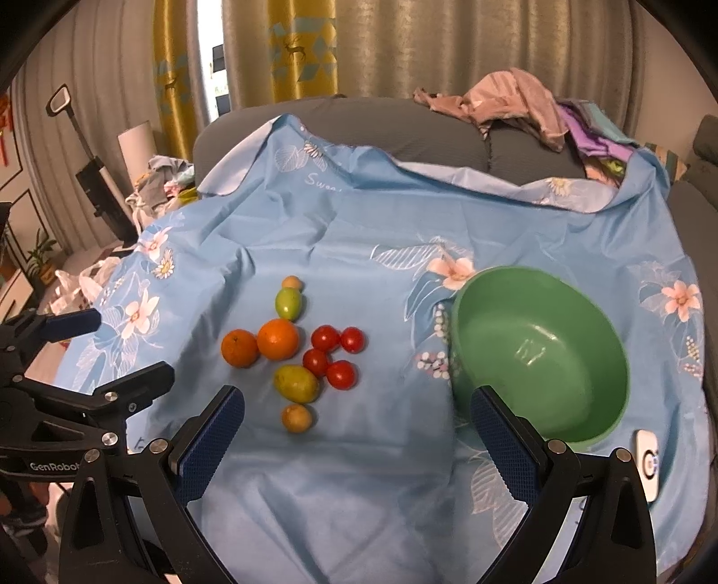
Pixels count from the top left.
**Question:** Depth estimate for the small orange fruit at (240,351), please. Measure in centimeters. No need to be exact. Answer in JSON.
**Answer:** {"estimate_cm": 27}

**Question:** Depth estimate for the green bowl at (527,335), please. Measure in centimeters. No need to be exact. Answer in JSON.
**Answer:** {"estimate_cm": 29}

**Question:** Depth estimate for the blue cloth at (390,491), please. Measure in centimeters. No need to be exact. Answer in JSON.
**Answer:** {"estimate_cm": 19}

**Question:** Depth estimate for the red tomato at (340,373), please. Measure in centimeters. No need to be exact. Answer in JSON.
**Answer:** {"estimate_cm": 26}

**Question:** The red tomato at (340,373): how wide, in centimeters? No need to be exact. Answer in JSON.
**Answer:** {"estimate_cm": 3}

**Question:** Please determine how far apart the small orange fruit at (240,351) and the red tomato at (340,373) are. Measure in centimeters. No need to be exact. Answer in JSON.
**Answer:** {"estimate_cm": 11}

